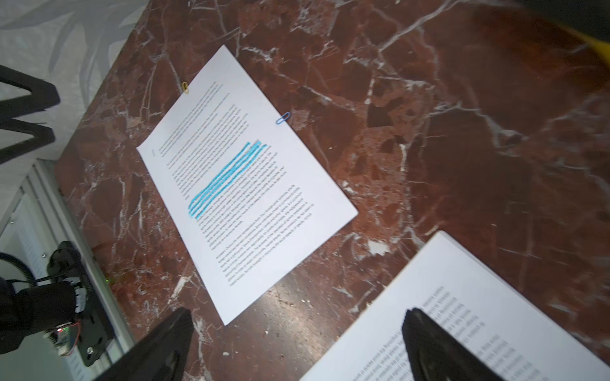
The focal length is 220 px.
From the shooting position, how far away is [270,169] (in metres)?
0.276

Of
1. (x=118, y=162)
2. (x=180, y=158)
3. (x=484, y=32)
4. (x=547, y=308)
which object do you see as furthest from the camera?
(x=118, y=162)

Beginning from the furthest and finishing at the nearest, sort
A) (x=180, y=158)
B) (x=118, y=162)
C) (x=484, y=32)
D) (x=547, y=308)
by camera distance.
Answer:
1. (x=118, y=162)
2. (x=180, y=158)
3. (x=484, y=32)
4. (x=547, y=308)

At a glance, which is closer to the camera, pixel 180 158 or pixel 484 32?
pixel 484 32

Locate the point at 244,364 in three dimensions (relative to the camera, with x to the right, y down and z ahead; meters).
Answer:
(-0.073, 0.194, 0.258)

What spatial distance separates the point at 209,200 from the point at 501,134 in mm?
331

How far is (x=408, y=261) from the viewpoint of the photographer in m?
0.219

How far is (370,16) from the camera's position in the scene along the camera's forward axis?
0.258 meters

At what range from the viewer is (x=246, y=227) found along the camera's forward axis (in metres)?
0.278

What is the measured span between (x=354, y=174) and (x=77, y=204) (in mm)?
507

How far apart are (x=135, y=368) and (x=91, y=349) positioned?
42.9 cm

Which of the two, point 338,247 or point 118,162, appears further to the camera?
point 118,162

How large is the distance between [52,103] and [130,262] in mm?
248

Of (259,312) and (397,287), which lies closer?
(397,287)

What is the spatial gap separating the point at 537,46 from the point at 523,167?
0.339 ft

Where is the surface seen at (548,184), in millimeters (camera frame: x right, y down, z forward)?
(206, -4, 194)

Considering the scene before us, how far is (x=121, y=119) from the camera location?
14.96 inches

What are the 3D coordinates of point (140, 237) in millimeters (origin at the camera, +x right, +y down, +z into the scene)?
(-258, 69, 333)

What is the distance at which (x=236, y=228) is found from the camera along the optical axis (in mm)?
282

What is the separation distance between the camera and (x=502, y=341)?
190 millimetres

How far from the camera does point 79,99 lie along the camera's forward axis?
17.75 inches

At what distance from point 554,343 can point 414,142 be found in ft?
0.613

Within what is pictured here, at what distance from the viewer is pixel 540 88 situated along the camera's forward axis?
0.666 feet
